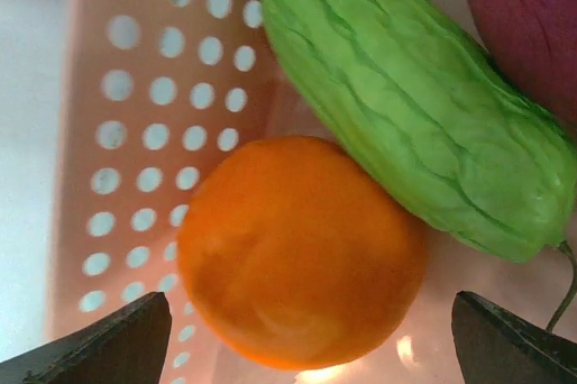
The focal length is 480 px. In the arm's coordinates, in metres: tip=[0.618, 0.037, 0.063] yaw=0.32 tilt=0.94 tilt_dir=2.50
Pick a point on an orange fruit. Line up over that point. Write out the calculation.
Orange fruit: pixel (303, 254)
Going straight down, the gripper lands at: (311, 304)
Error right in the image ≈ 0.009 m
Error up in the image ≈ 0.019 m
Image right, in the arm's axes = (cos(yaw), sin(yaw)) = (cos(0.32), sin(0.32)) = (0.949, 0.315)
Image up, in the arm's axes = (-sin(yaw), cos(yaw)) = (-0.315, 0.949)
Move = error right × image right + error up × image up = 0.009 × (0.949, 0.315) + 0.019 × (-0.315, 0.949) = (0.003, 0.021) m
New position = tip + move = (0.618, 0.037) + (0.003, 0.021) = (0.621, 0.058) m
Length of the move = √(0.003² + 0.021²) = 0.021 m
Lined up before moving (within 0.02 m)? 0.021 ≥ 0.02, so no
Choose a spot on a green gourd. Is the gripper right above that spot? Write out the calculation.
Green gourd: pixel (422, 108)
Going straight down, the gripper lands at: (311, 304)
Error right in the image ≈ 0.038 m
Error up in the image ≈ 0.055 m
Image right, in the arm's axes = (cos(yaw), sin(yaw)) = (cos(0.32), sin(0.32)) = (0.949, 0.315)
Image up, in the arm's axes = (-sin(yaw), cos(yaw)) = (-0.315, 0.949)
Move = error right × image right + error up × image up = 0.038 × (0.949, 0.315) + 0.055 × (-0.315, 0.949) = (0.019, 0.064) m
New position = tip + move = (0.618, 0.037) + (0.019, 0.064) = (0.637, 0.101) m
Length of the move = √(0.019² + 0.064²) = 0.067 m
Lined up (within 0.02 m)? 0.067 ≥ 0.02, so no
